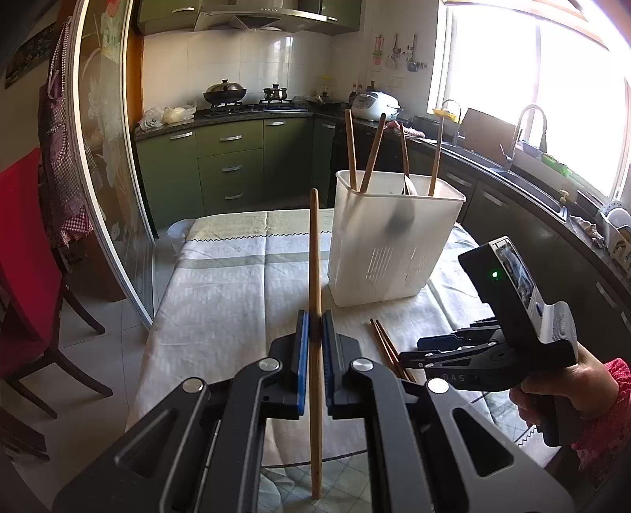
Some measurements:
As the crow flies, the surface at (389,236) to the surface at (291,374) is 19.2 centimetres.
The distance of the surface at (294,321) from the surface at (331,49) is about 257.2 centimetres.
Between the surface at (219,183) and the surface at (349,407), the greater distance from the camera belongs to the surface at (219,183).
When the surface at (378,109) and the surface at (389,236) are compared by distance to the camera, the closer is the surface at (389,236).
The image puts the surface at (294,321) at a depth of 28.5 centimetres.
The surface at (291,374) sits 8.0 centimetres from the camera.
